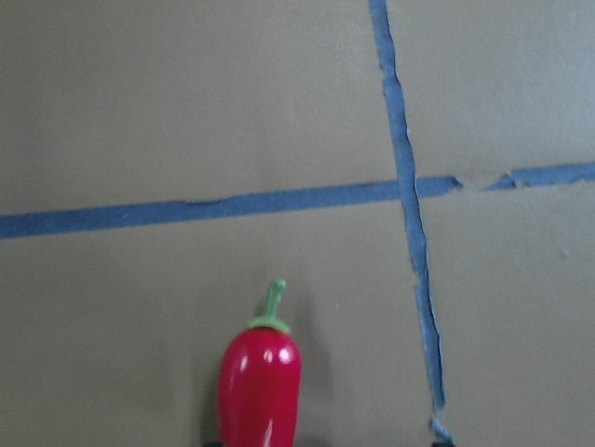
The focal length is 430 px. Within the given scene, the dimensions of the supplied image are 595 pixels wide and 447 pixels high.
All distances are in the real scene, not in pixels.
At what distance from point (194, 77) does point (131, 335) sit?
12.2cm

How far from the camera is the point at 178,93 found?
0.674 feet

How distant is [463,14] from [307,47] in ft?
0.298

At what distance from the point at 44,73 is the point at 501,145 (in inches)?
8.95

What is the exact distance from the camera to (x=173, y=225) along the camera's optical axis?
7.73 inches

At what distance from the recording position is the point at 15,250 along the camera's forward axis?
18.5 cm

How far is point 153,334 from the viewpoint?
0.619 feet

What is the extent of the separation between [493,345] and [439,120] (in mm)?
116

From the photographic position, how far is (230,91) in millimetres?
209

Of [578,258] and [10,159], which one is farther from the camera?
[578,258]

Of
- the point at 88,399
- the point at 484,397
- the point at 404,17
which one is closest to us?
the point at 88,399

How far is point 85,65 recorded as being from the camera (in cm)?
20.0

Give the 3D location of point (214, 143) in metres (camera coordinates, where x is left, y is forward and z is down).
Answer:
(0.040, 0.205, -0.039)

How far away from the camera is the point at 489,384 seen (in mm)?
209

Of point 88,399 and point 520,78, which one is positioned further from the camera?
point 520,78

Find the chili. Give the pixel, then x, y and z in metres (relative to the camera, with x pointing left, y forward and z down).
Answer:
(261, 381), at (0.014, 0.172, 0.062)

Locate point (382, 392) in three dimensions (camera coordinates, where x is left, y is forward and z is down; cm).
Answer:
(-3.9, 20.1, 7.7)

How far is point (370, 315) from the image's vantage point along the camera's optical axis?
20.5 centimetres
